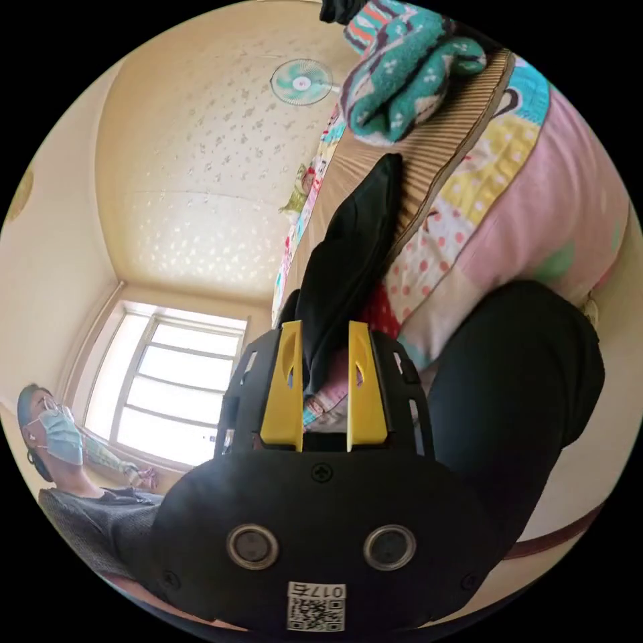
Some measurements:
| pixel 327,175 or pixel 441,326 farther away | pixel 327,175 |
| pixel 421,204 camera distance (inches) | 7.0 |
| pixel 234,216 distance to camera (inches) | 69.4 |
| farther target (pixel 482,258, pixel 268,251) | pixel 268,251 |
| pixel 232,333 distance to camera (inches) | 108.1 |
